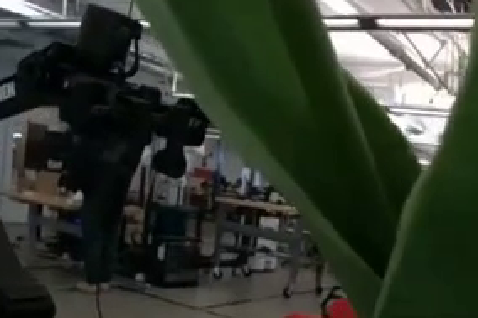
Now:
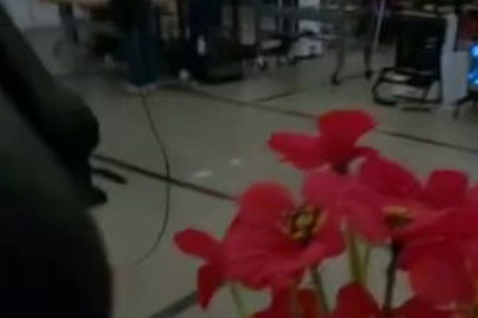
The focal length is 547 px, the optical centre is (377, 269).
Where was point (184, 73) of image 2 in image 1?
[140, 276]
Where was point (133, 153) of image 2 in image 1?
out of view
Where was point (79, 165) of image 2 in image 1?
out of view
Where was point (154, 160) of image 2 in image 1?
out of view
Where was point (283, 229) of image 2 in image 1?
out of view
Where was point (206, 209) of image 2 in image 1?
out of view
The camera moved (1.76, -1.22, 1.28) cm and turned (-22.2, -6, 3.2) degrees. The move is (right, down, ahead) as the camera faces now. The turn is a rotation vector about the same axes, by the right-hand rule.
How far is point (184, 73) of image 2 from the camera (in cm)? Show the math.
Match in image 1: (140, 276)
Lens distortion: small
Corrected for the turn = (140, 276) rotated by (22.2, 6, -3.2) degrees = (187, 71)
Shift in x = 187 - 184 = 3 px, too small to triangulate
Depth by eye ≈ 517.9 cm
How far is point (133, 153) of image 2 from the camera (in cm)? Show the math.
Match in image 1: out of view, so can't triangulate
Depth by eye ≈ 350.9 cm
